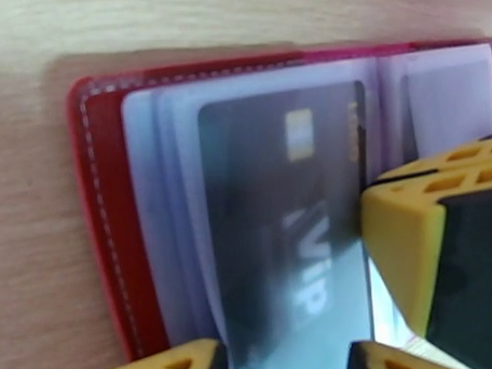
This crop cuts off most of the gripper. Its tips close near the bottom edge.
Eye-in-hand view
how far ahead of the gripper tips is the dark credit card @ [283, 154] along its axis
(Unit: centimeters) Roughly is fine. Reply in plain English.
Along the tool axis, the dark credit card @ [283, 154] sits beyond the tool tip by 3 cm.
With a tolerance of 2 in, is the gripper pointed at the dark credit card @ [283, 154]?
Yes.
